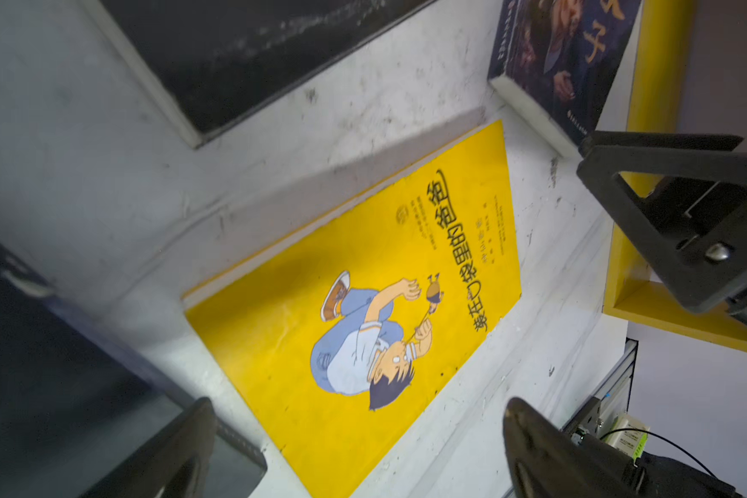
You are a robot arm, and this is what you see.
Question: As the gripper's camera sees it, which way, up or down, to aim at the dark book @ <561, 43>?
Answer: Up.

Question: If the hand keeps moving straight where it points, how far until the fingertips are level with the cartoon @ <362, 359>?
Answer: ~5.3 centimeters.

Question: how far forward must the claw go to be level with the yellow book @ <339, 330>
Answer: ~4.9 centimeters.

Question: Would moving the gripper 46 centimeters in its pointing direction leave it still before the dark book @ <561, 43>?
Answer: No.

